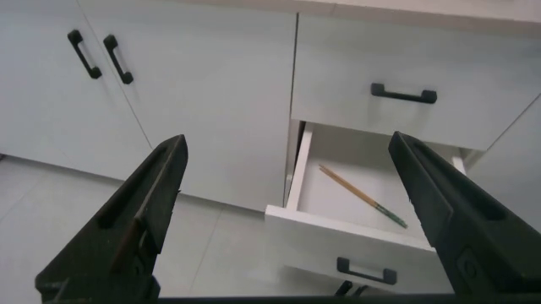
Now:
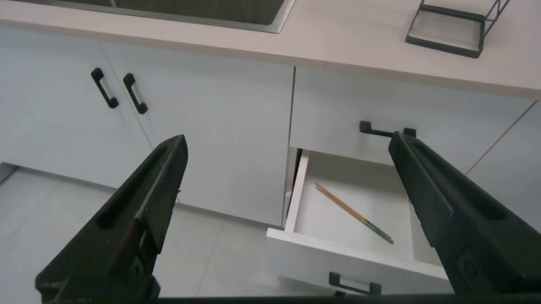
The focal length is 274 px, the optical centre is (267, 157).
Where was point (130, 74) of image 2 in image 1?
[111, 36]
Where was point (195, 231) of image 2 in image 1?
[190, 222]
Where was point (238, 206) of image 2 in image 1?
[236, 193]
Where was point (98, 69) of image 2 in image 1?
[76, 31]
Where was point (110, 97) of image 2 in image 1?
[91, 66]
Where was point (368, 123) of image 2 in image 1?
[381, 86]
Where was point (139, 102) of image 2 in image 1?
[124, 71]
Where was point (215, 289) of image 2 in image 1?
[211, 283]
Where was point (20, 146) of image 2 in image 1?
[2, 131]
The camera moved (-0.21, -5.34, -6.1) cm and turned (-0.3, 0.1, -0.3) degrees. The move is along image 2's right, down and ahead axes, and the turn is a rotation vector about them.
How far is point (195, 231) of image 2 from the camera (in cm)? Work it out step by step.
Same point in image 1: (190, 222)
Lens distortion: small
Without the rotation = (190, 222) rotated by (0.3, -0.1, 0.3) degrees = (189, 220)
Disparity in y = 220 - 231 = -11 px
Pixels from centre = 220 - 157 = 63 px
Depth = (focal length * move down - pixels from centre * move ahead) / disparity = (274 * (-5.34) - 63 * (-6.1)) / (-11) = (-1463.16 - (-384.3)) / (-11) = -1078.86 / (-11) = 98.1 cm
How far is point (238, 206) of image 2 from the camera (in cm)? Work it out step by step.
Same point in image 1: (236, 193)
Lens distortion: small
Without the rotation = (236, 193) rotated by (0.3, -0.1, 0.3) degrees = (235, 191)
Disparity in y = 191 - 206 = -15 px
Pixels from centre = 191 - 157 = 34 px
Depth = (focal length * move down - pixels from centre * move ahead) / disparity = (274 * (-5.34) - 34 * (-6.1)) / (-15) = (-1463.16 - (-207.4)) / (-15) = -1255.76 / (-15) = 83.7 cm
